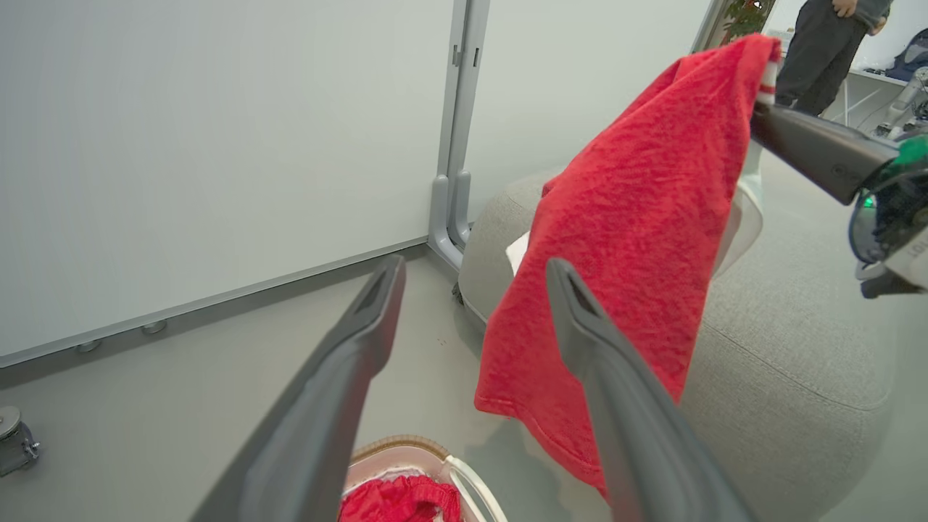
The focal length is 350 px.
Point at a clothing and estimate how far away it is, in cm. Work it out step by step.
Location: (633, 211)
Endpoints: (534, 218), (711, 273)
Span in the image = √((711 − 534)² + (273 − 218)²) = 185 px
Real span ≈ 9.8 cm
Distance = focal length × real span / span in the image = 350 × 9.8 / 185 = 18.5 cm
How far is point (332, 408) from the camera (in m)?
0.062
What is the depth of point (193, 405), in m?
0.532
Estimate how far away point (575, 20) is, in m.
0.815
